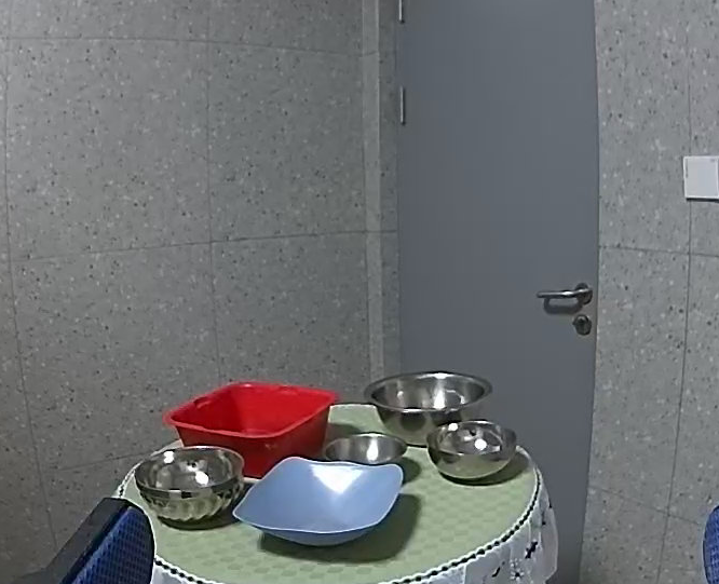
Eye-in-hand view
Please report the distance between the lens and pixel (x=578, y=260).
~56 in
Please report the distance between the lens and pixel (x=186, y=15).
~65 in
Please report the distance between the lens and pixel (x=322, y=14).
~73 in
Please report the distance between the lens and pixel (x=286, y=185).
~74 in
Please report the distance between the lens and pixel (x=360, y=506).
~29 in
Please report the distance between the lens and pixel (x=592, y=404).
~55 in
